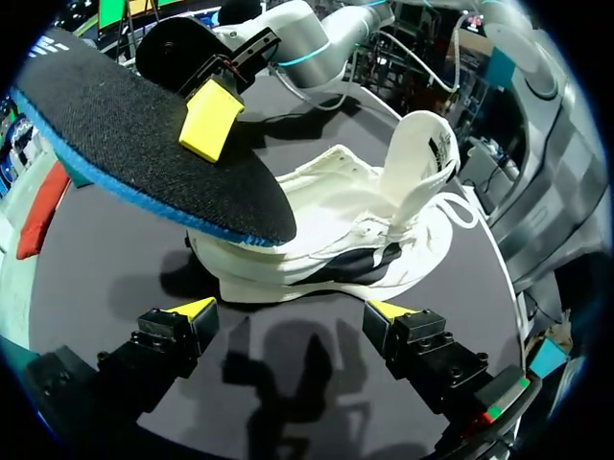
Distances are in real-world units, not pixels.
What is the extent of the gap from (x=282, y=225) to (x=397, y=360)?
8.6cm

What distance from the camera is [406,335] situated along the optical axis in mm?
63

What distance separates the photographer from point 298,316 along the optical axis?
18.9 cm

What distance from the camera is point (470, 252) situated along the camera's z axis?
0.257 metres

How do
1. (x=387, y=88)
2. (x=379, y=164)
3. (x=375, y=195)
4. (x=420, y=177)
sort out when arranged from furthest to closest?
(x=387, y=88), (x=379, y=164), (x=375, y=195), (x=420, y=177)

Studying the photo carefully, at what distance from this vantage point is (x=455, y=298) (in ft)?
0.685

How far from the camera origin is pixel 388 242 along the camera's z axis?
0.146m

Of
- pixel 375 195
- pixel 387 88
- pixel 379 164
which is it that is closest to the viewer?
pixel 375 195

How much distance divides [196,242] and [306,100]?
0.541 meters

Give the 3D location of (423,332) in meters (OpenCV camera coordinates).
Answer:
(0.049, 0.041, 0.062)

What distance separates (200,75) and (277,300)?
0.685ft

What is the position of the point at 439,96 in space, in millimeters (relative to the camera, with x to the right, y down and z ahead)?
(2244, -2149, 2153)

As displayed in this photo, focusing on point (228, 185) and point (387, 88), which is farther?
point (387, 88)

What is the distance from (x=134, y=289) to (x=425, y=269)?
0.334m

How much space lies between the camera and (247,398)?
0.444 ft

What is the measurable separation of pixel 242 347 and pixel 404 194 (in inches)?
8.00

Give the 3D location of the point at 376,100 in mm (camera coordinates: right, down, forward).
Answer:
(292, -497, 625)

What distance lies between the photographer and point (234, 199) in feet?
0.267

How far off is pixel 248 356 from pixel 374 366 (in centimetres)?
12.5

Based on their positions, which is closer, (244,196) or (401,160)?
(244,196)

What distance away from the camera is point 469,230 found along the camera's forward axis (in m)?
0.286

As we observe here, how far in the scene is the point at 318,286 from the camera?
191 mm

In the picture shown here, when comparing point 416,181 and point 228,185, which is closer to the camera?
point 228,185
